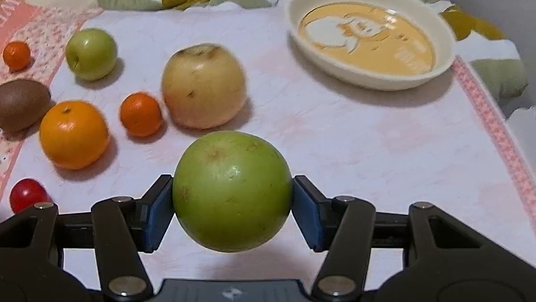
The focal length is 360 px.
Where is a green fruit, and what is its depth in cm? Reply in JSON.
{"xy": [232, 182], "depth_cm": 11.6}
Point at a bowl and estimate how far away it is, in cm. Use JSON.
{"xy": [375, 37], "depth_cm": 39.0}
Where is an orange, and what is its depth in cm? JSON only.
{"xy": [72, 130], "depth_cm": 25.3}
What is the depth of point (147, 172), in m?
0.275
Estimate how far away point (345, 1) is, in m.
0.437
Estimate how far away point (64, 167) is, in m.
0.261
